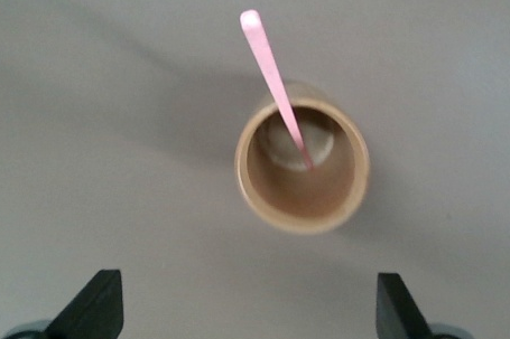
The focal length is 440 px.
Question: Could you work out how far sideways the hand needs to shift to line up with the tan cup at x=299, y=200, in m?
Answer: 0.025 m to the right

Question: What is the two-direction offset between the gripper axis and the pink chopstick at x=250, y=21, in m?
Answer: 0.001 m to the left / 0.098 m up

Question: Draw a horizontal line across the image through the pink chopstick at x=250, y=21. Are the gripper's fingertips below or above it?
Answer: below

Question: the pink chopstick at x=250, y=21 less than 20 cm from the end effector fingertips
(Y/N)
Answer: Y

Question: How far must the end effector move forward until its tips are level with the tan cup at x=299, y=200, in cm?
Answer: 14.3 cm

